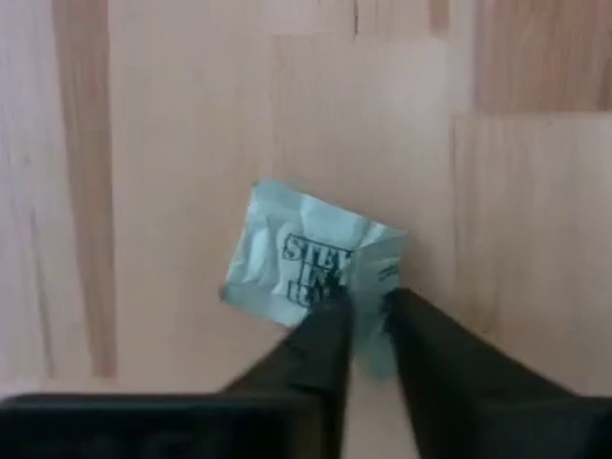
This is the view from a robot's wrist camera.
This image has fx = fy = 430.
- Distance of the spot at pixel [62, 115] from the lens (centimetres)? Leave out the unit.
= 12.3
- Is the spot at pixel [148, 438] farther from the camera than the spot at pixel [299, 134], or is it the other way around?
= spot at pixel [299, 134]
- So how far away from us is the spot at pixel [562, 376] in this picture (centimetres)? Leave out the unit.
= 10.8
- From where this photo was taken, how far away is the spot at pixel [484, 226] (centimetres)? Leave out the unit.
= 11.0
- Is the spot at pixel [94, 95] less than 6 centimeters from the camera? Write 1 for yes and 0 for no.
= 0
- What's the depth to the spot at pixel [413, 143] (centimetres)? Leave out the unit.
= 11.2
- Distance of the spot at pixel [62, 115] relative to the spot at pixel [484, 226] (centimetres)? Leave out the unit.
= 11.9
